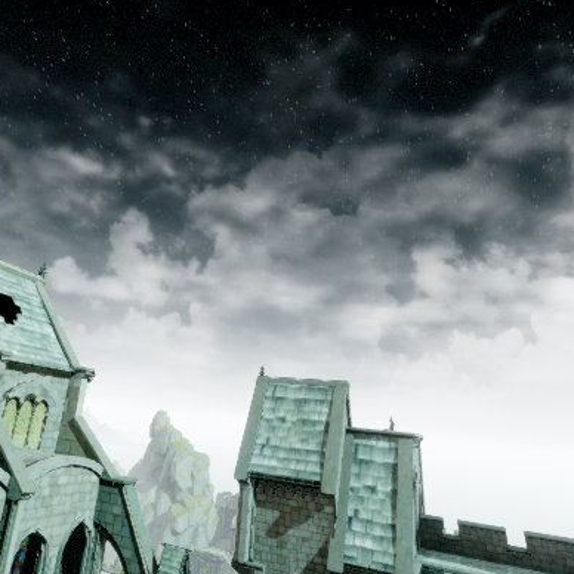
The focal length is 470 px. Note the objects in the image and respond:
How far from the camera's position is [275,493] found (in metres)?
26.1

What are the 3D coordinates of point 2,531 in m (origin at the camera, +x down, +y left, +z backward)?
(9.50, 11.10, -17.63)

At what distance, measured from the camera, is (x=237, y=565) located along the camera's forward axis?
83.9ft

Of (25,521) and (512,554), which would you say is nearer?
(25,521)

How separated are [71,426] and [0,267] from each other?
1042 cm

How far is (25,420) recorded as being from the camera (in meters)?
26.1

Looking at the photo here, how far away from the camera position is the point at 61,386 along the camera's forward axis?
82.7 feet

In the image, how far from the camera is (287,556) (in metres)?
25.1

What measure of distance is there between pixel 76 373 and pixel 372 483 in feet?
55.7

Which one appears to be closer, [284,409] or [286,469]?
[286,469]

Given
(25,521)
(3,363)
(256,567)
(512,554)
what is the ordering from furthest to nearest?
(512,554)
(256,567)
(3,363)
(25,521)

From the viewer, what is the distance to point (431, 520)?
29.9 meters

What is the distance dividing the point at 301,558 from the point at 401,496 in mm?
5895

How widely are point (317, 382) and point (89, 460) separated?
43.5 ft

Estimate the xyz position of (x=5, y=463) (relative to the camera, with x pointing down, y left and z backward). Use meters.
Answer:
(7.27, 11.62, -18.49)

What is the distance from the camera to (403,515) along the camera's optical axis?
24707 mm

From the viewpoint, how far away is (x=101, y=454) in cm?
2395

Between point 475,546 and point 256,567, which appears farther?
point 475,546

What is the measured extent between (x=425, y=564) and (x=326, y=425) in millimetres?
7884

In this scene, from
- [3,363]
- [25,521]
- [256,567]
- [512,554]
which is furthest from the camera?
[512,554]

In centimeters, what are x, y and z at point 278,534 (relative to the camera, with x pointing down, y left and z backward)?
(1273, 66, -2553)

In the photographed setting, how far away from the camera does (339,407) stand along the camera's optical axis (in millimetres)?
27598

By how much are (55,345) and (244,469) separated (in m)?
12.8
